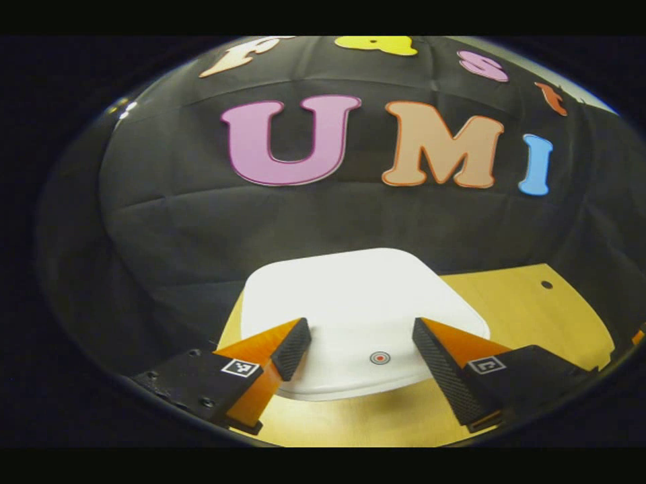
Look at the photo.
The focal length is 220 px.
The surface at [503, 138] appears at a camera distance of 14.3 inches.
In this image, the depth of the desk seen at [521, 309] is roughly 15.0 inches.
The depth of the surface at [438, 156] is 17.1 inches.
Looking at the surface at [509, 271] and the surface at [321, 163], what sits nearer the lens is the surface at [321, 163].
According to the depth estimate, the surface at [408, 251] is 23.3 inches from the camera.
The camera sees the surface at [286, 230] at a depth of 22.0 inches.
